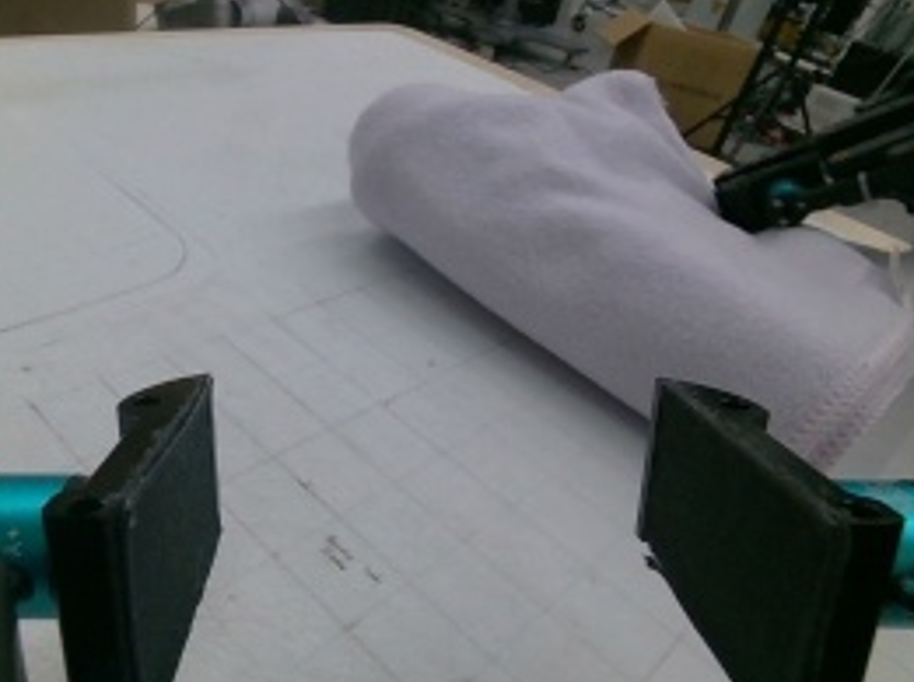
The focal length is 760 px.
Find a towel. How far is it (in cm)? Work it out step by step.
Position in the image: (593, 239)
Edges: (385, 94), (899, 394)
Apparent size = sqrt((899 - 385)^2 + (394 - 94)^2) = 595 px
Actual size: about 18.3 cm
Depth = focal length * actual size / apparent size = 760 * 18.3 / 595 = 23.4 cm
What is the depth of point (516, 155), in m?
0.246
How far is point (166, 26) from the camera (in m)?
2.399
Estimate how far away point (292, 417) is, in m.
0.205
